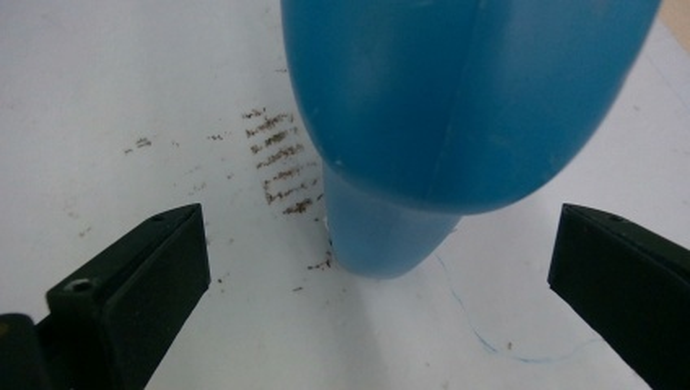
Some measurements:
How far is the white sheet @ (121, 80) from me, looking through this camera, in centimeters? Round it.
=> 22 centimeters
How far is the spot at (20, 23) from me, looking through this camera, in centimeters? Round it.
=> 24 centimeters
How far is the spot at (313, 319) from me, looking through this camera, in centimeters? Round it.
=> 18 centimeters
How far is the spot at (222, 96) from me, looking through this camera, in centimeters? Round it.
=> 22 centimeters
